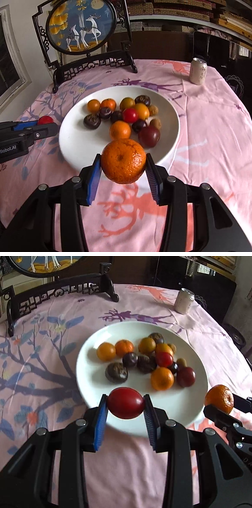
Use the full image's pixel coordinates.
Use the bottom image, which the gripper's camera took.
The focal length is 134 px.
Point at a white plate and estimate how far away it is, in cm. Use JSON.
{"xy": [90, 382], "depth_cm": 22.0}
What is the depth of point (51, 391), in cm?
21.5
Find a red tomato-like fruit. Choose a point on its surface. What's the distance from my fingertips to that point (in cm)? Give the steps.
Where the fingertips would meet: pixel (124, 398), depth ≈ 13.1 cm
Red tomato-like fruit: pixel (125, 405), depth ≈ 10.5 cm
Forward = object depth - fingertip depth = 10.5 - 13.1 = -2.6 cm
Right of the fingertips ≈ 0.1 cm
Down from the fingertips ≈ 0.0 cm
Distance = √(forward² + right² + down²) = √((-2.6)² + 0.1² + 0.0²) = 2.6 cm
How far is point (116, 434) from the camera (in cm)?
18.8
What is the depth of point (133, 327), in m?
0.309
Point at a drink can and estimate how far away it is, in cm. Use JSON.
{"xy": [185, 301], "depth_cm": 41.0}
